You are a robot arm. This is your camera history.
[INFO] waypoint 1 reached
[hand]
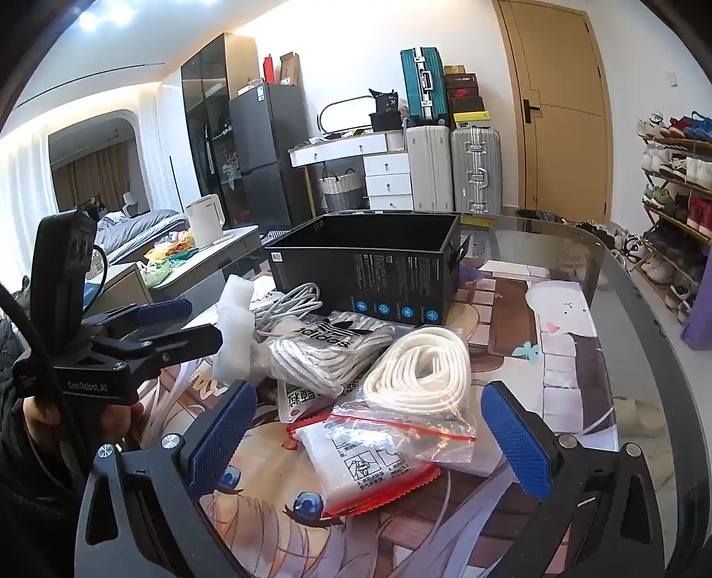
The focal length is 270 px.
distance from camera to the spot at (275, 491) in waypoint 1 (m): 0.126
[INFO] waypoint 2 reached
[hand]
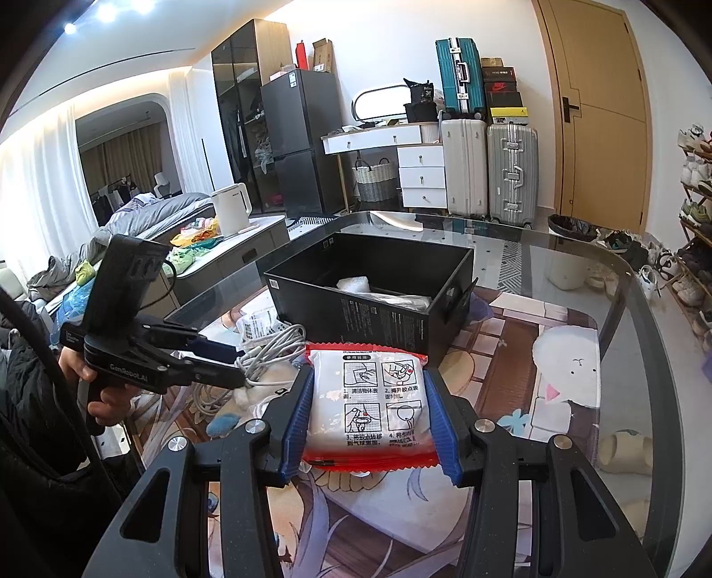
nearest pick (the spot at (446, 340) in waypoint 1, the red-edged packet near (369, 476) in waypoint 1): red-edged packet near (369, 476) in waypoint 1
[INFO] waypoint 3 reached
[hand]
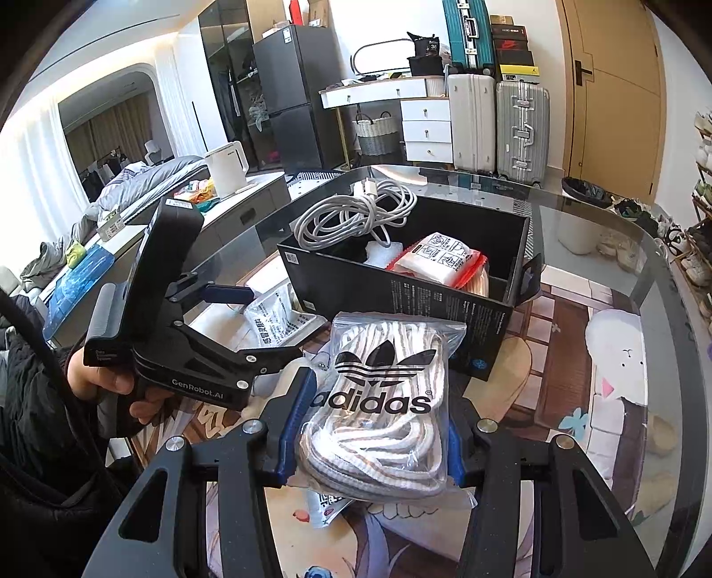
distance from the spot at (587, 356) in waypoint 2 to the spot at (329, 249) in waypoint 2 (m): 0.322
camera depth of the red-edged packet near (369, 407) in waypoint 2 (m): 0.103
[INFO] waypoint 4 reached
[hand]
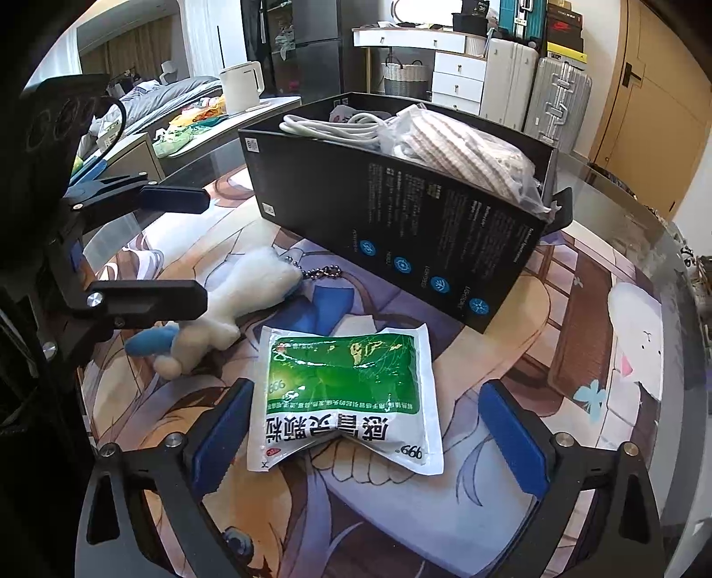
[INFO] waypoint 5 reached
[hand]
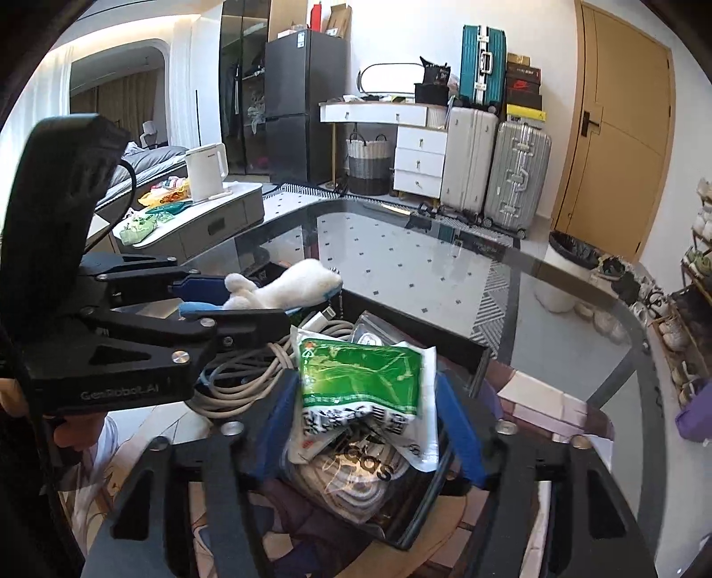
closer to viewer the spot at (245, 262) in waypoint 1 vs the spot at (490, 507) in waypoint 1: spot at (490, 507) in waypoint 1
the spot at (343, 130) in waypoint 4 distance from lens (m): 0.118
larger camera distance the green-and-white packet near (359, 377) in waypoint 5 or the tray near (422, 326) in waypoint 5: tray
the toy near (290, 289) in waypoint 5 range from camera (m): 0.155
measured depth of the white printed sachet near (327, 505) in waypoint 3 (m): 0.124
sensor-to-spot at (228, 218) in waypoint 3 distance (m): 0.867
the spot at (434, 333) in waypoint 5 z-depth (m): 0.158
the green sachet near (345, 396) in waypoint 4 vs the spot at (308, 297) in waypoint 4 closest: green sachet near (345, 396) in waypoint 4
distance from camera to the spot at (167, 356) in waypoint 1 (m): 0.119
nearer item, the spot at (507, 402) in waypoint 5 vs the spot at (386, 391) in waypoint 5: spot at (386, 391) in waypoint 5
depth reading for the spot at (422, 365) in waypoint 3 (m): 0.106
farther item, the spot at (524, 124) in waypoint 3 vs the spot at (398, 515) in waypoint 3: spot at (524, 124) in waypoint 3
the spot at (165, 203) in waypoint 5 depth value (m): 0.893
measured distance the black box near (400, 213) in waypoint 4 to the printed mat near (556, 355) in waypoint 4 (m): 0.115
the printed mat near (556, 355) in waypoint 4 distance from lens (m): 0.127
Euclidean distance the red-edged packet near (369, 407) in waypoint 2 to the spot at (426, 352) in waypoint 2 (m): 0.100
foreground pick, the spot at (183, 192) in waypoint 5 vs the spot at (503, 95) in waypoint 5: spot at (183, 192) in waypoint 5
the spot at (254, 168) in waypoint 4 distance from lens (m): 0.152
